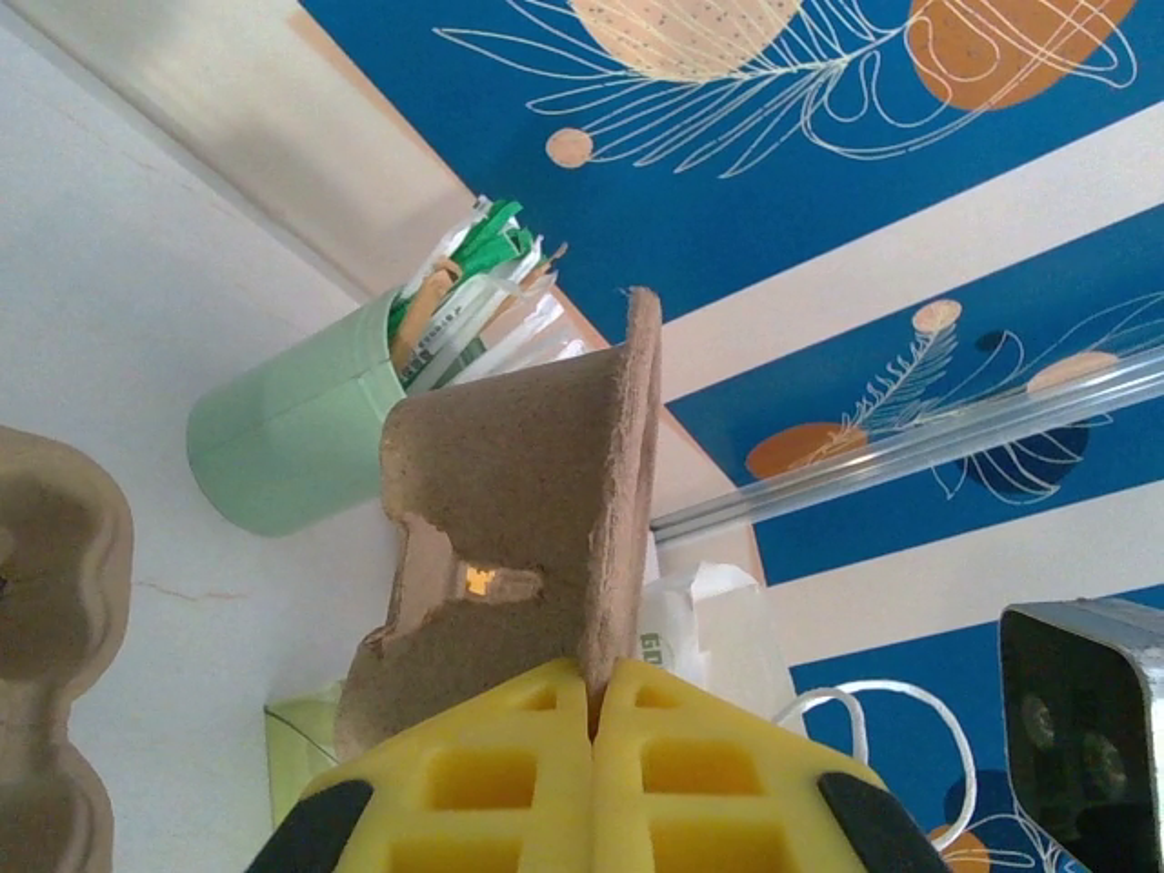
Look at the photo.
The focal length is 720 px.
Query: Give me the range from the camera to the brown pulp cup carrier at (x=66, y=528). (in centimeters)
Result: about 28.2 centimeters
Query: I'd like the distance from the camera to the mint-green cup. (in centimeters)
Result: about 38.6 centimeters
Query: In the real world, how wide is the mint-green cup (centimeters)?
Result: about 9.6 centimeters
